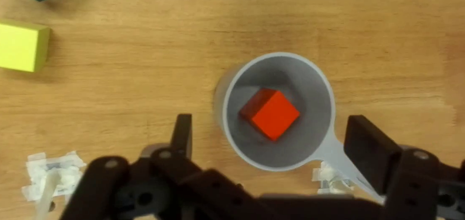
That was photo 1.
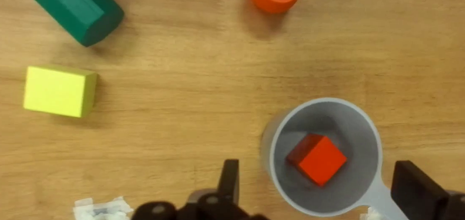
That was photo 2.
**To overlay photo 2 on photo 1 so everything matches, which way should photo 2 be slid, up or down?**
Up

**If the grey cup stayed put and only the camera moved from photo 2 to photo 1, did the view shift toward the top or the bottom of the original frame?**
The bottom

